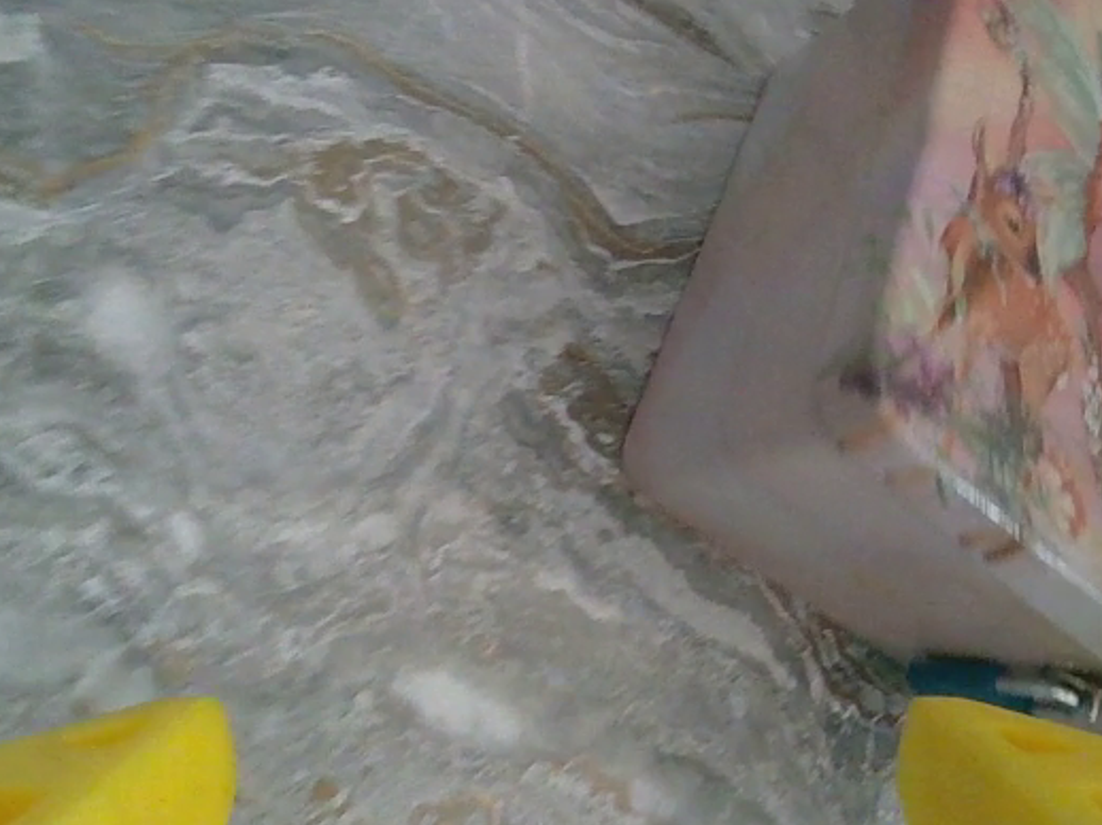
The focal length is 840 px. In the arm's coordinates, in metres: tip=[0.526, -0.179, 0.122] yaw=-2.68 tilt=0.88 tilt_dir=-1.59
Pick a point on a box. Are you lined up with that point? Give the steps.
Box: at (932, 398)
Where the gripper would land, going straight down: (339, 720)
Offset right in the picture: about 0.086 m
Offset up in the picture: about 0.058 m
Picture right, in the arm's axes = (cos(yaw), sin(yaw)) = (cos(-2.68), sin(-2.68)) = (-0.895, -0.445)
Picture up, in the arm's axes = (-sin(yaw), cos(yaw)) = (0.445, -0.895)
Move = offset right * picture right + offset up * picture up = 0.086 * (-0.895, -0.445) + 0.058 * (0.445, -0.895) = (-0.051, -0.090) m
New position = tip + move = (0.526, -0.179) + (-0.051, -0.090) = (0.475, -0.269) m
Length of the move = sqrt((-0.051)^2 + (-0.090)^2) = 0.103 m
Lined up (within 0.02 m)? 0.103 >= 0.02, so no
